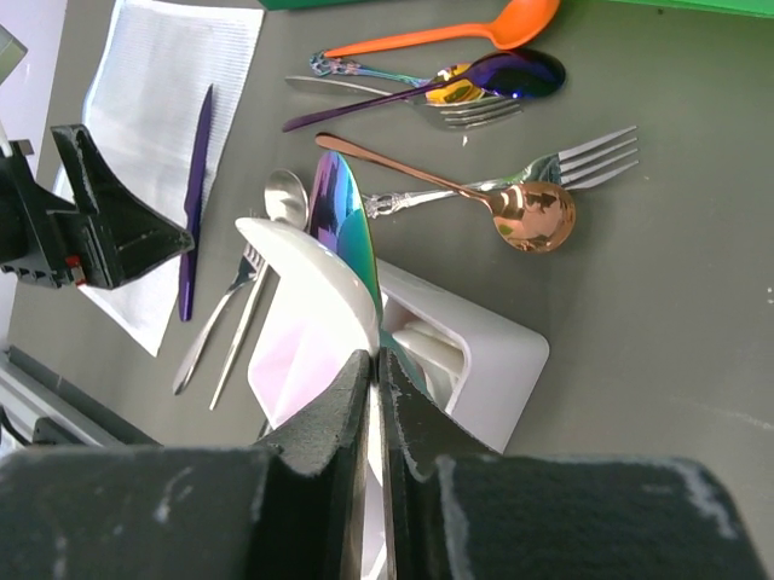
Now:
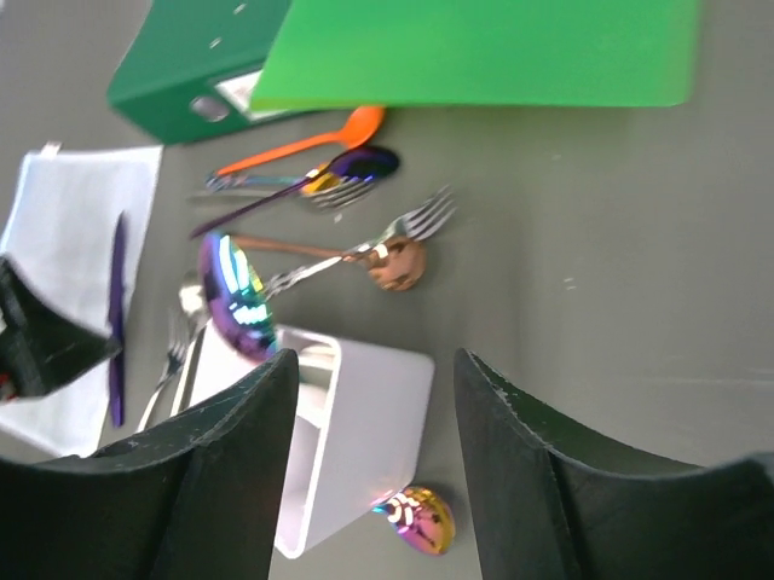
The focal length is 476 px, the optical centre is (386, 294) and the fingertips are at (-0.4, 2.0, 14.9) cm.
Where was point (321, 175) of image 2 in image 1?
[454, 81]
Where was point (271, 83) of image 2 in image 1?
out of view
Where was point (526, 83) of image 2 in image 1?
out of view
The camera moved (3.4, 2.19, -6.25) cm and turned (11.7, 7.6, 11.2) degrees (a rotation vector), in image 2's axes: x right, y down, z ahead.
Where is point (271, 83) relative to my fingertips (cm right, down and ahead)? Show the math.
Match in image 1: out of view, so can't triangulate
Estimated depth ~ 29.2 cm
Right of the camera = (x - centre x) * depth / focal length = (271 - 386) * 29.2 / 476 = -7.1 cm
Down from the camera = (y - centre y) * depth / focal length = (83 - 294) * 29.2 / 476 = -12.9 cm
From the fingertips = (right, down, depth) - fingertips = (-7.1, -12.9, 29.2) - (-0.4, 2.0, 14.9) = (-6.7, -14.9, 14.3) cm
Between the fingers? no
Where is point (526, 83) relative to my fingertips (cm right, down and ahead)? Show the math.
Match in image 1: out of view, so can't triangulate
Estimated depth ~ 23.4 cm
Right of the camera ~ 7.0 cm
Down from the camera ~ -10.5 cm
From the fingertips = (right, down, depth) - fingertips = (7.0, -10.5, 23.4) - (-0.4, 2.0, 14.9) = (7.4, -12.5, 8.5) cm
Between the fingers? no
